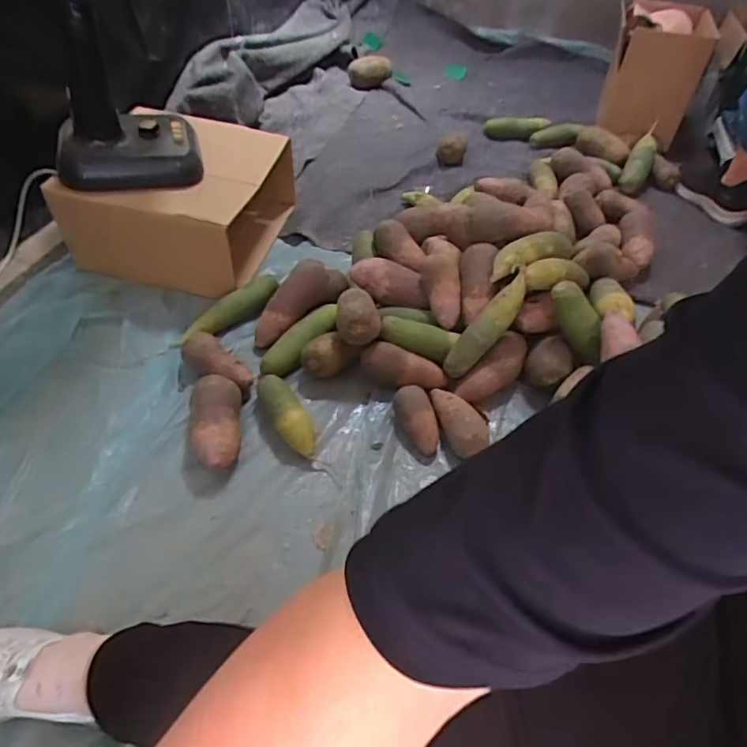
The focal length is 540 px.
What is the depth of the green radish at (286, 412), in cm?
82.2
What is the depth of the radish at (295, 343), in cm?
91.3
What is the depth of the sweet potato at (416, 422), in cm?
83.1
